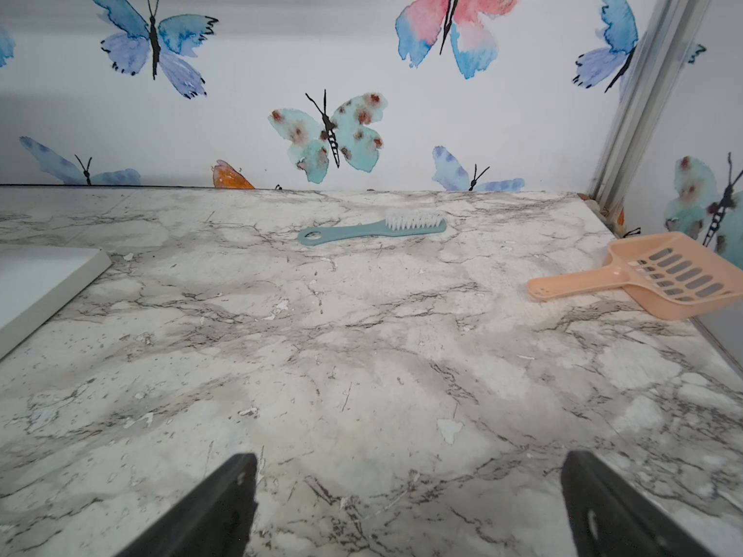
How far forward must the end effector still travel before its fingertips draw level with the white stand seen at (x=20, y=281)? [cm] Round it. 17
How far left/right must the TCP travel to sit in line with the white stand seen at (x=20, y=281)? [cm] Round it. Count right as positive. -31
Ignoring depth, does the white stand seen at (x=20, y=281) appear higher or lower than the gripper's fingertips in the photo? higher
